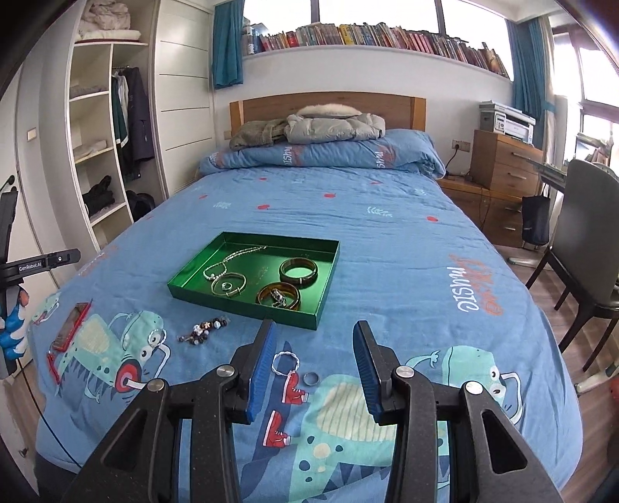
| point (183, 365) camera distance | 0.298 metres |
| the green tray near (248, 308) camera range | 0.363 metres |
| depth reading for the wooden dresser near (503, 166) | 1.176 metres |
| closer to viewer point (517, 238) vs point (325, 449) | Point (325, 449) |
